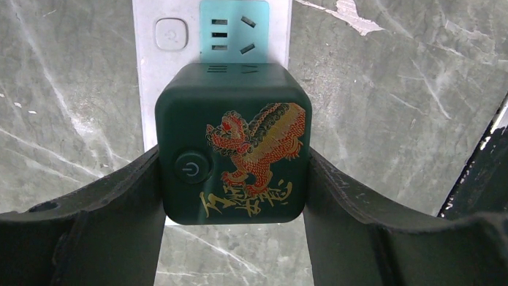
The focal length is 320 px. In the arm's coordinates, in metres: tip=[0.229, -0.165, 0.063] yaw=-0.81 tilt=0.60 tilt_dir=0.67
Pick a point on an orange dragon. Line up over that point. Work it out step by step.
Orange dragon: pixel (259, 143)
Spot straight below the gripper: (237, 149)
Offset right in the picture ~ 0.007 m
Offset up in the picture ~ 0.016 m
Picture right, in the arm's axes = (cos(yaw), sin(yaw)) = (cos(-0.81), sin(-0.81)) = (0.689, -0.724)
Picture up, in the arm's axes = (-sin(yaw), cos(yaw)) = (0.724, 0.689)
Move = offset right * picture right + offset up * picture up = 0.007 * (0.689, -0.724) + 0.016 * (0.724, 0.689) = (0.016, 0.006) m
Goal = tip + move = (0.229, -0.165) + (0.016, 0.006) = (0.245, -0.159) m
Length of the move = sqrt(0.016**2 + 0.006**2) = 0.017 m
Already lined up (within 0.02 m)? 0.017 < 0.02, so yes
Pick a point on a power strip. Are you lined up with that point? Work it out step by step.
Power strip: pixel (186, 35)
Spot straight below the gripper: (237, 149)
Offset right in the picture ~ -0.025 m
Offset up in the picture ~ 0.051 m
Picture right, in the arm's axes = (cos(yaw), sin(yaw)) = (cos(-0.81), sin(-0.81)) = (0.689, -0.724)
Picture up, in the arm's axes = (-sin(yaw), cos(yaw)) = (0.724, 0.689)
Move = offset right * picture right + offset up * picture up = -0.025 * (0.689, -0.724) + 0.051 * (0.724, 0.689) = (0.020, 0.053) m
Goal = tip + move = (0.229, -0.165) + (0.020, 0.053) = (0.249, -0.112) m
Length of the move = sqrt(0.020**2 + 0.053**2) = 0.057 m
Lined up (within 0.02 m)? 0.057 >= 0.02, so no
